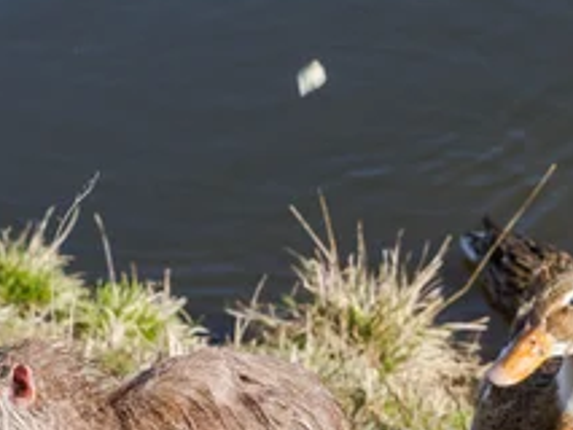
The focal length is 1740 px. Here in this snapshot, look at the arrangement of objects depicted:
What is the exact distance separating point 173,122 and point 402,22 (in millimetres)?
1791

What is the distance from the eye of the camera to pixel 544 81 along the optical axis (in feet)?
37.1

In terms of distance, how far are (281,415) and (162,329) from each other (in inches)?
175

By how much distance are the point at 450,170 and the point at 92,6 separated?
9.90ft

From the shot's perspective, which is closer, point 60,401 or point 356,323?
point 60,401

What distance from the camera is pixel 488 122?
1105cm

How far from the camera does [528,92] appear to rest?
36.8ft

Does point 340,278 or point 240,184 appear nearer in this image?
point 340,278

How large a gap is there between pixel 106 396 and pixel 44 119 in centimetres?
749

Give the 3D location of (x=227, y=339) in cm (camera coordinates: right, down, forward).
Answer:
(-31, 66, 920)

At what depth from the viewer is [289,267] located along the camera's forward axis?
10.1 metres

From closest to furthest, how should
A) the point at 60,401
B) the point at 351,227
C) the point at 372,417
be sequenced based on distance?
the point at 60,401 < the point at 372,417 < the point at 351,227

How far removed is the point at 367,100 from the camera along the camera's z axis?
11.2 metres

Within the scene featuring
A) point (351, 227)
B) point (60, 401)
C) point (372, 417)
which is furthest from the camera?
point (351, 227)

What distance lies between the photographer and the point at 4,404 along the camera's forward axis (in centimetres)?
369

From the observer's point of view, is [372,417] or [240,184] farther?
[240,184]

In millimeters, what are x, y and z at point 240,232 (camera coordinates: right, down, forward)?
(-272, 104, 10351)

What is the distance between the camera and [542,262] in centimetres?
821

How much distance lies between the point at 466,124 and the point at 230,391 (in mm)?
7395

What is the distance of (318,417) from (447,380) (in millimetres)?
4932

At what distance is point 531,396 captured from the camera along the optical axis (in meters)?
5.65

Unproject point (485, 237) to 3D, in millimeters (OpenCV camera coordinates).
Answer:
(1032, 119, 9014)

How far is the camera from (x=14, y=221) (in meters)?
10.3
